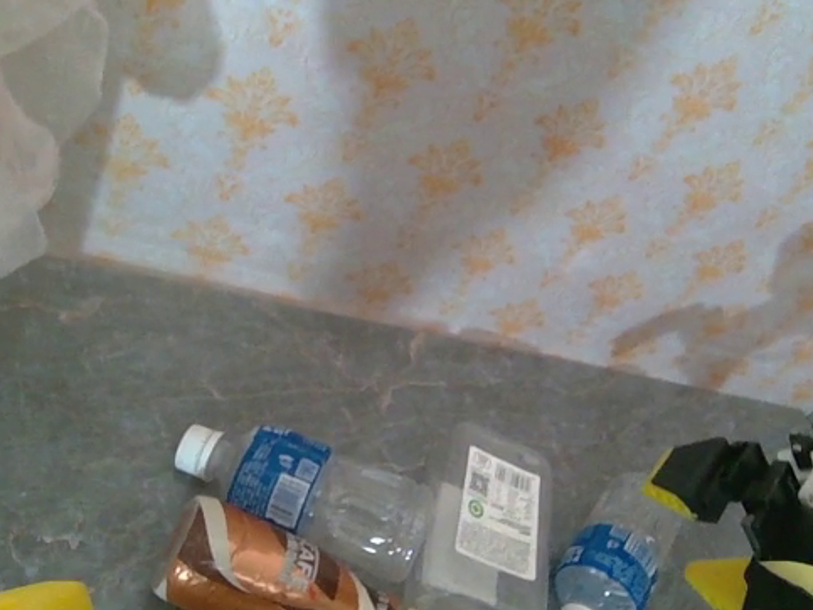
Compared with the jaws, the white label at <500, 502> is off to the right.
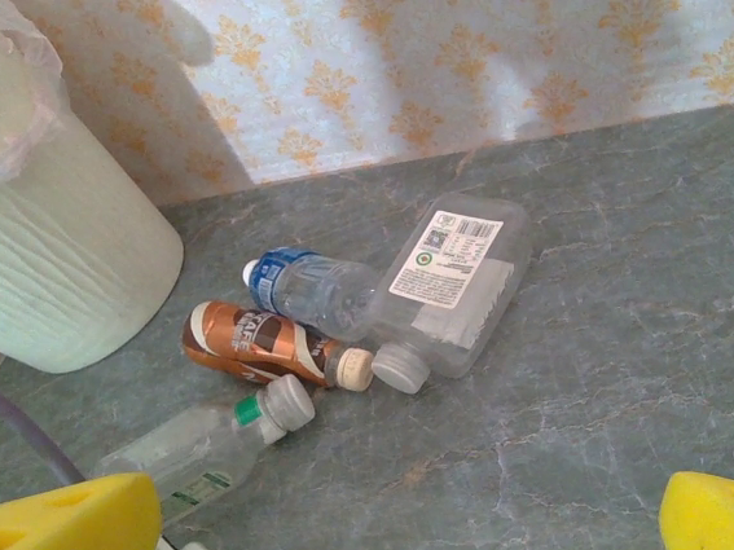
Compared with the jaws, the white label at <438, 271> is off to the right.
